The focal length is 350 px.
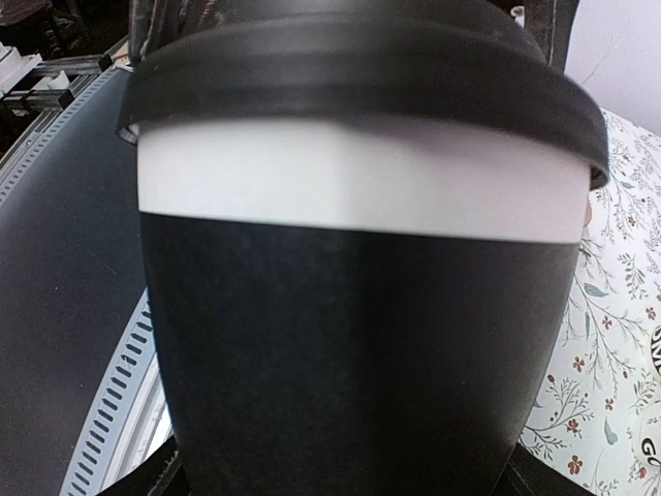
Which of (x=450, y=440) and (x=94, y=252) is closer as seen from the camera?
(x=450, y=440)

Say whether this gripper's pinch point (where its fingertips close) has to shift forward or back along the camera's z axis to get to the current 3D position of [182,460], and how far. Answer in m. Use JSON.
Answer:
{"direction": "back", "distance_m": 0.029}

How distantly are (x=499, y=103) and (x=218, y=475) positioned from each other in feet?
0.245

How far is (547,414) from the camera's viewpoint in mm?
235

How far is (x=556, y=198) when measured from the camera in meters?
0.043

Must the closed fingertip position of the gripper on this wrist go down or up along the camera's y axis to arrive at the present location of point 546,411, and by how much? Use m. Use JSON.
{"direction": "down", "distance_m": 0.088}

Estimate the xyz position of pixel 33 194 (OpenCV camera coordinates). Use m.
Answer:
(-0.411, -0.070, 0.361)

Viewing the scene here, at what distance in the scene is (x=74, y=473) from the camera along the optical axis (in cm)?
20.2

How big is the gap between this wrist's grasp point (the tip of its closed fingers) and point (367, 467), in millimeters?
51

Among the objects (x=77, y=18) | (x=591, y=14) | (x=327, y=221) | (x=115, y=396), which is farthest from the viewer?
(x=77, y=18)

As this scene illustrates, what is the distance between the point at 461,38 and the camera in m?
0.034

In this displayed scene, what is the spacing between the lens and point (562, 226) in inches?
1.80

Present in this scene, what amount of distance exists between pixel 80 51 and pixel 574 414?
354.1 centimetres

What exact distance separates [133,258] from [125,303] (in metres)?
0.048

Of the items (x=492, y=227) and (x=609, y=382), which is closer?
(x=492, y=227)

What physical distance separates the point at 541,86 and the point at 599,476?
34.7 centimetres

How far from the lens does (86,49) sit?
2151 millimetres

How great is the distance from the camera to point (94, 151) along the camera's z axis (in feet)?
1.296

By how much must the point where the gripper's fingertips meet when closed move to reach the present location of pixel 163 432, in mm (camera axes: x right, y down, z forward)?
(-136, 97, 139)

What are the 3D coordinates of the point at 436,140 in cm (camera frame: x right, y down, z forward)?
(1.2, -1.2, 3.7)

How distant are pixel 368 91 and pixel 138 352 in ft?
1.003

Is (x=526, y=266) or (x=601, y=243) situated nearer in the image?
(x=526, y=266)

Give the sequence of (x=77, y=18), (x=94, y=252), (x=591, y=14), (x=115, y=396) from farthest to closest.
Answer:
(x=77, y=18) → (x=591, y=14) → (x=94, y=252) → (x=115, y=396)

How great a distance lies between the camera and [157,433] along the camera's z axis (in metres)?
0.231

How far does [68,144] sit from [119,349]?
0.348 m

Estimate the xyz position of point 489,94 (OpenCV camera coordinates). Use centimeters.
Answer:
(1.8, -1.8, 3.6)

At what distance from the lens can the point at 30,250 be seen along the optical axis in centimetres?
31.6
